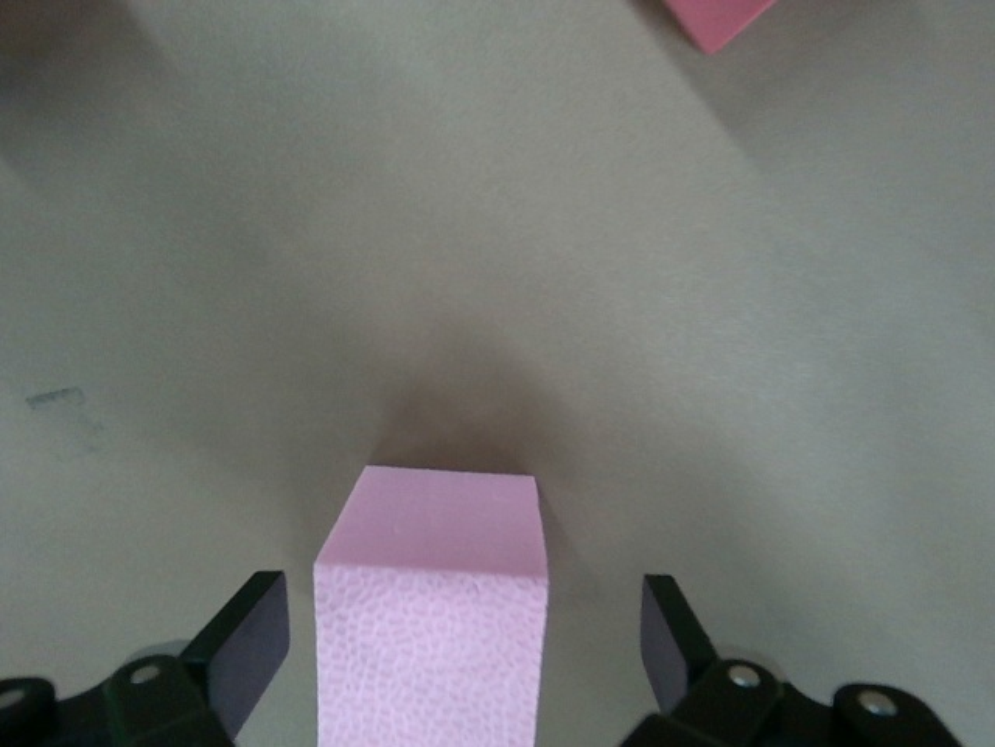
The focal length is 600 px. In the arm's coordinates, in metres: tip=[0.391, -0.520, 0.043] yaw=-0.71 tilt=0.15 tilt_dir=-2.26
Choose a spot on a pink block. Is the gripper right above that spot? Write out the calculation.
Pink block: pixel (436, 609)
Going straight down, the gripper lands at: (464, 608)
Offset right in the image ≈ -0.006 m
Offset up in the image ≈ 0.009 m
Image right, in the arm's axes = (cos(yaw), sin(yaw)) = (cos(-0.71), sin(-0.71)) = (0.758, -0.652)
Image up, in the arm's axes = (-sin(yaw), cos(yaw)) = (0.652, 0.758)
Move = offset right · image right + offset up · image up = -0.006 · (0.758, -0.652) + 0.009 · (0.652, 0.758) = (0.001, 0.011) m
Goal = tip + move = (0.391, -0.520) + (0.001, 0.011) = (0.392, -0.509) m
Distance to move = √(0.001² + 0.011²) = 0.011 m
Lined up (within 0.02 m)? 0.011 < 0.02, so yes
